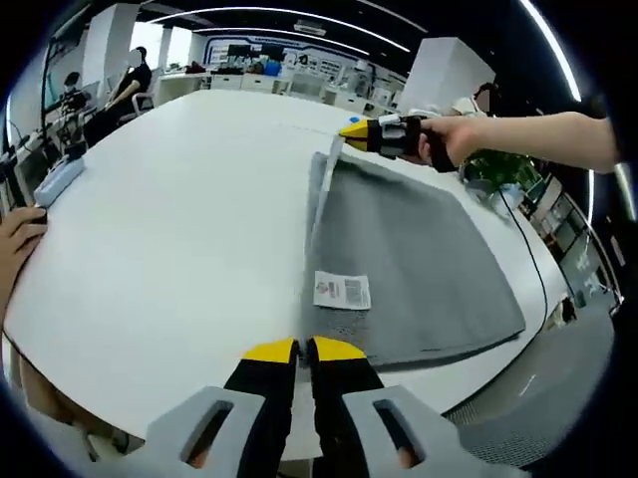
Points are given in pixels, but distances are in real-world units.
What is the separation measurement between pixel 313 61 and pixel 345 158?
6103mm

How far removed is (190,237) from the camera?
169mm

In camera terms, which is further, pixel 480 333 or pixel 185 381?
pixel 480 333

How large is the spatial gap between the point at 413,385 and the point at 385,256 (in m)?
0.13

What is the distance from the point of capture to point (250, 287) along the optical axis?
154 millimetres

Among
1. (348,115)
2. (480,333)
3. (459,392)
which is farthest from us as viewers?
(348,115)

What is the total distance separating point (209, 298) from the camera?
5.45 inches

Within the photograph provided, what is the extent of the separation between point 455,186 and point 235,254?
0.66 meters

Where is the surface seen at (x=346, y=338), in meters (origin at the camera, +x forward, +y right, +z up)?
(0.138, 0.025, -0.069)

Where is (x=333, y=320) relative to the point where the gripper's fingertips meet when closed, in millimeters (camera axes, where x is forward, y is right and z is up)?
(23, 19, -7)

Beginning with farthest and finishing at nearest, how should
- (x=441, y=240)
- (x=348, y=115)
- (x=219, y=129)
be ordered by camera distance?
(x=348, y=115)
(x=219, y=129)
(x=441, y=240)

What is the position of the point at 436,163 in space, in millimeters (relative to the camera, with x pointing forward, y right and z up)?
(256, 184, 116)

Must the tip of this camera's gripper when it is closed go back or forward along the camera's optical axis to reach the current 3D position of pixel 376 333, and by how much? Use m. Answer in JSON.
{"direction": "forward", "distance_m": 0.022}

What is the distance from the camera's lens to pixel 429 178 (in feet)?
1.57

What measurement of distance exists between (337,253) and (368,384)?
0.456 ft

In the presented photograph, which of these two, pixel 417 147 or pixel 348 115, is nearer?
pixel 417 147

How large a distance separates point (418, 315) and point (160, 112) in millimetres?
766

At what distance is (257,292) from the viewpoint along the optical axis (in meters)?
0.15

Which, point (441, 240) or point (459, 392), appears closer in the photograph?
point (459, 392)

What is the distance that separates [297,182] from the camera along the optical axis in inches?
10.84

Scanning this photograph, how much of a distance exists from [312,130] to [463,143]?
1.209 ft

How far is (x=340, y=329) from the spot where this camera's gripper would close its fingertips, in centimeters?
3.3

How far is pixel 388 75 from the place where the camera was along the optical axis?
3917mm

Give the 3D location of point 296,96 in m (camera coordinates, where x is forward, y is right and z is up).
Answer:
(2.225, -0.187, 1.870)

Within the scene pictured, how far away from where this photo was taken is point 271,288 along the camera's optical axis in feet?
0.52

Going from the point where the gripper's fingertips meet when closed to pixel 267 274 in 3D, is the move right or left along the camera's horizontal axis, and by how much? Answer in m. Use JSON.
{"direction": "left", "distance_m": 0.033}

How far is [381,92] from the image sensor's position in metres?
2.79
